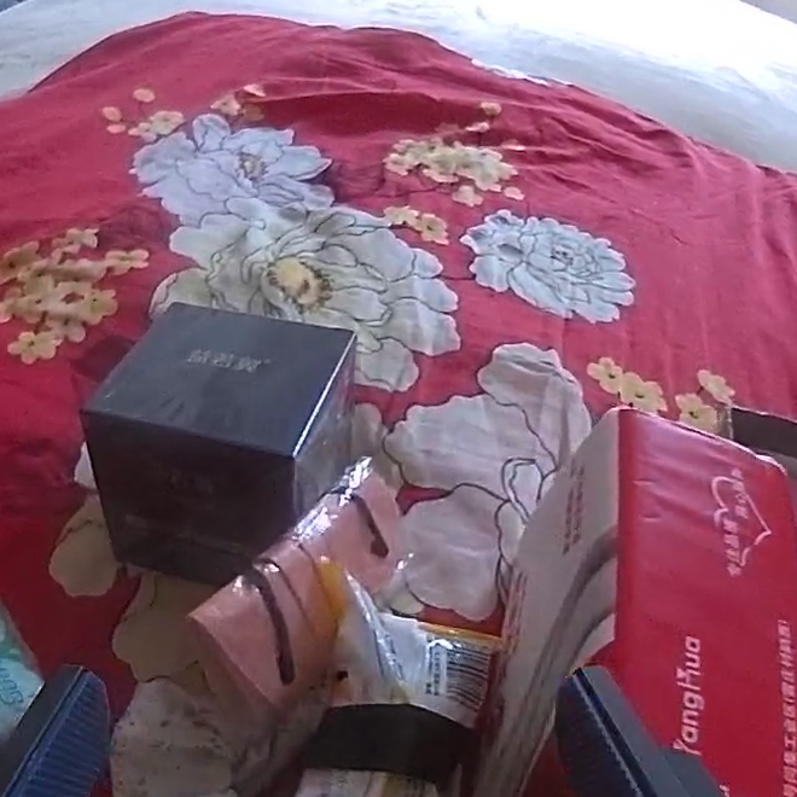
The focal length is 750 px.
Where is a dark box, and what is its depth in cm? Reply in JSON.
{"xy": [215, 434], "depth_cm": 22.3}
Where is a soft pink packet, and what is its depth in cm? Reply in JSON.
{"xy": [262, 630], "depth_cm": 20.4}
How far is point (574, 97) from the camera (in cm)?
56.1
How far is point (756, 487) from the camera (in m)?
0.20
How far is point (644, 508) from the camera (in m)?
0.19
